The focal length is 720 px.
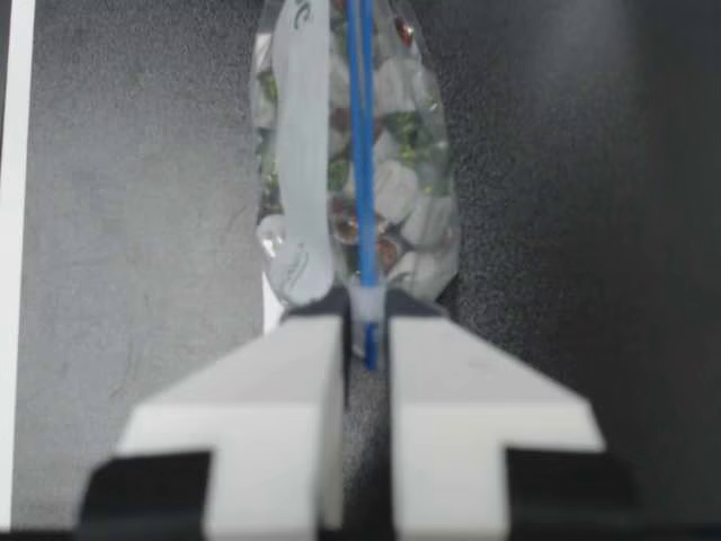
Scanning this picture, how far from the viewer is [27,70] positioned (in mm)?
304

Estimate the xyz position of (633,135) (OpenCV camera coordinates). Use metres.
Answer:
(0.120, -0.063, 0.310)

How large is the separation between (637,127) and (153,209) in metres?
0.209

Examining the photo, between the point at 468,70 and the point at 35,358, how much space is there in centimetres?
21.6

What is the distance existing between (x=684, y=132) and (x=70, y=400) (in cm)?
28.0

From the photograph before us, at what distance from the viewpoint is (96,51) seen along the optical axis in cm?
30.6

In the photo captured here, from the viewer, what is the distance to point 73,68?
0.305 meters

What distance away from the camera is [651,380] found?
0.293 meters

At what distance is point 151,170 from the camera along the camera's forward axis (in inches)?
11.74

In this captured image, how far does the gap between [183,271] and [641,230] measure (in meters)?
0.192

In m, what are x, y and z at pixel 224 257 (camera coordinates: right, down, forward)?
(-0.054, -0.010, 0.293)

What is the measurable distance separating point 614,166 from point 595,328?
0.071 meters

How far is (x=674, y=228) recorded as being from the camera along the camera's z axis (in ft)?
0.997

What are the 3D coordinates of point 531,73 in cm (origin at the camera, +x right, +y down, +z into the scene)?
(7.6, -9.0, 31.3)

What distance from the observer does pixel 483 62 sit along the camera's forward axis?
313mm

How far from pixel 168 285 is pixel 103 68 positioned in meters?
0.099

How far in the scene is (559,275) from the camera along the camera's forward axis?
0.980ft

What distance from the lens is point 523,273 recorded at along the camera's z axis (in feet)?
0.978
